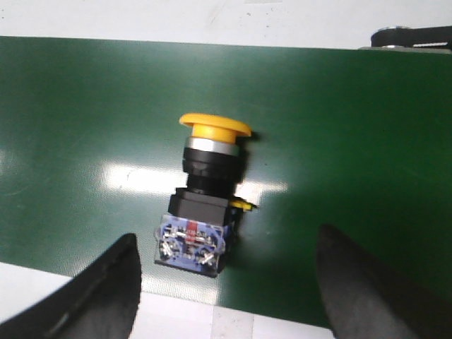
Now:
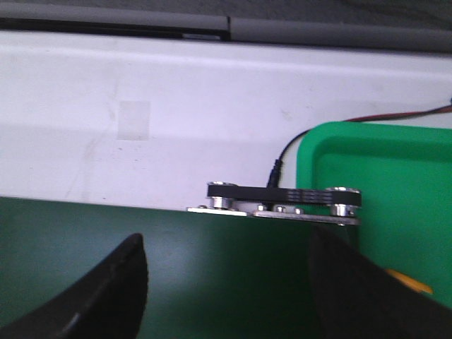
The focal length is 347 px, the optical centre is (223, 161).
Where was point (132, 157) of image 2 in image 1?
[263, 23]
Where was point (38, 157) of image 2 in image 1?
[158, 28]
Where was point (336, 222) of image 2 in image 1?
out of view
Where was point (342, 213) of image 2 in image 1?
out of view
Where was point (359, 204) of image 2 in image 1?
out of view
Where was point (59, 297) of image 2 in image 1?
on the gripper
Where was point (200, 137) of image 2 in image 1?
out of view
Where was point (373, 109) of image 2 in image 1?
out of view
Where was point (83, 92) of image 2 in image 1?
out of view
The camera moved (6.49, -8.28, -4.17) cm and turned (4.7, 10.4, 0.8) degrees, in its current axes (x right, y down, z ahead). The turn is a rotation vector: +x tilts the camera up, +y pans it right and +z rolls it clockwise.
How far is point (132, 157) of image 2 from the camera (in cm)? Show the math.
Same point in image 1: (263, 23)
Lens distortion: small
Without the rotation = (263, 23) rotated by (-4.7, -10.4, -0.8) degrees = (198, 55)
Parallax in y = 55 − 157 = -102 px
Pixels from centre = 55 − 161 = -106 px
Depth = (focal length × move down − pixels from centre × move ahead) ÷ parallax = (347 × (-8.28) − (-106) × (-4.17)) ÷ (-102) = (-2873.16 − 442.02) ÷ (-102) = -3315.18 ÷ (-102) = 32.5 cm
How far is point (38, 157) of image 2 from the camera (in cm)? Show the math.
Same point in image 1: (158, 28)
Lens distortion: small
Without the rotation = (158, 28) rotated by (-4.7, -10.4, -0.8) degrees = (91, 55)
Parallax in y = 55 − 157 = -102 px
Pixels from centre = 55 − 161 = -106 px
Depth = (focal length × move down − pixels from centre × move ahead) ÷ parallax = (347 × (-8.28) − (-106) × (-4.17)) ÷ (-102) = (-2873.16 − 442.02) ÷ (-102) = -3315.18 ÷ (-102) = 32.5 cm
